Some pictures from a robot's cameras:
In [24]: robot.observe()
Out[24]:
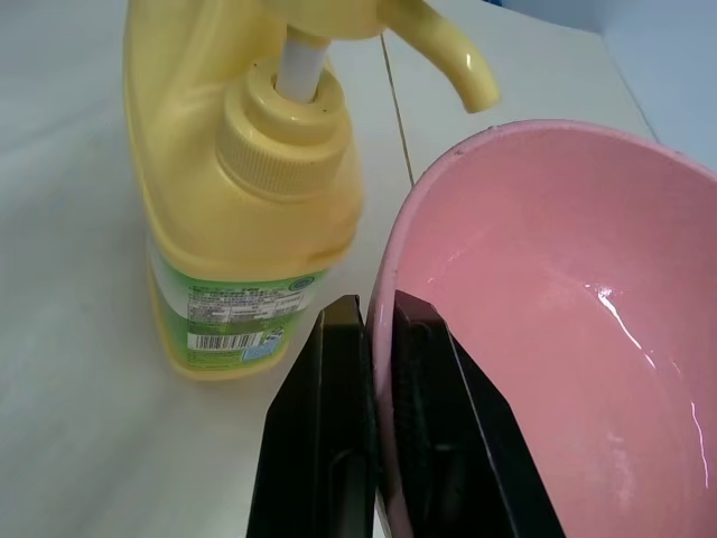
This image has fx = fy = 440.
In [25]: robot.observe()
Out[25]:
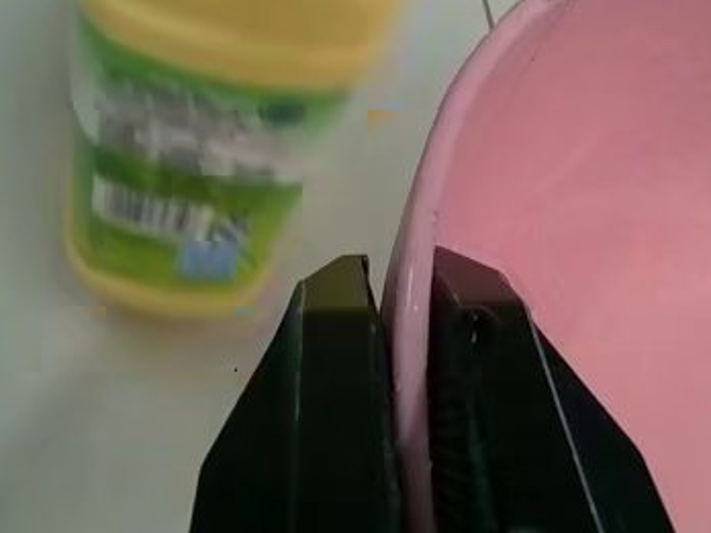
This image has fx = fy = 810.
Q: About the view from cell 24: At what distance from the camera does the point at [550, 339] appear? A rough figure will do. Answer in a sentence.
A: In camera coordinates, the point at [550, 339] has a depth of 146 mm.
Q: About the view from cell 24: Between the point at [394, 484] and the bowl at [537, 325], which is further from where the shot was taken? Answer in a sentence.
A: Of the bowl at [537, 325] and the point at [394, 484], the more remote from the camera is the bowl at [537, 325].
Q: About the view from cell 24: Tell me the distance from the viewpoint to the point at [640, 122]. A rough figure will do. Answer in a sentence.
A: The z-distance from the camera to the point at [640, 122] is 551 mm.
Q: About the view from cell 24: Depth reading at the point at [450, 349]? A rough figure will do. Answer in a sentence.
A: The distance from the camera to the point at [450, 349] comes out to 72 mm.
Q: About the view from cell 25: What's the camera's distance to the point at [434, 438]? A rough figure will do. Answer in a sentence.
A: The point at [434, 438] appears at a camera distance of 72 mm.
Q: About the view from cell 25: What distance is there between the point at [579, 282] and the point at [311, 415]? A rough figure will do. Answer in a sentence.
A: The straight-line distance between the point at [579, 282] and the point at [311, 415] is 85 mm.
